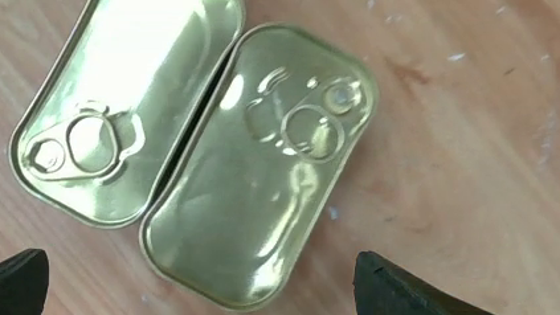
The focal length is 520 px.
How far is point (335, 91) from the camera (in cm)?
18.4
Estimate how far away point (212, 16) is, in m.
0.184
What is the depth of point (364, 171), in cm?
23.2
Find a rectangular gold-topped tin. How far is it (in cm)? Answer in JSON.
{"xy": [97, 140], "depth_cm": 18.2}
